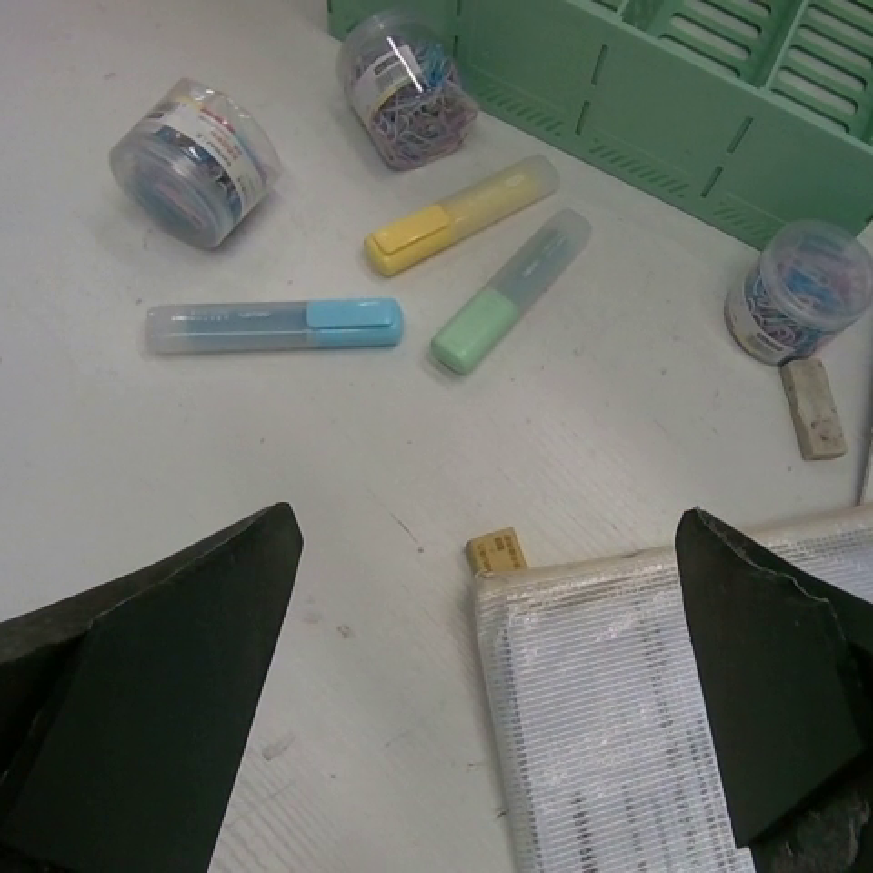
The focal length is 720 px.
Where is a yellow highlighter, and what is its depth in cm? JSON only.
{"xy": [410, 240], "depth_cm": 36.3}
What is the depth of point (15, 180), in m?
0.357
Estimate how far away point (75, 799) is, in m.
0.076
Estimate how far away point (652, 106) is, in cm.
36.7
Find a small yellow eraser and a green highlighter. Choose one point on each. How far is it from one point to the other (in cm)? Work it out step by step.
Small yellow eraser: at (493, 553), depth ~ 31.8 cm
Green highlighter: at (473, 331), depth ~ 35.2 cm
Difference in the image plane ~ 10.5 cm
Depth difference = 35.2 - 31.8 = 3.4 cm
Distance = sqrt(difference in the image plane**2 + depth difference**2) = sqrt(10.5**2 + 3.4**2) = 11.0 cm
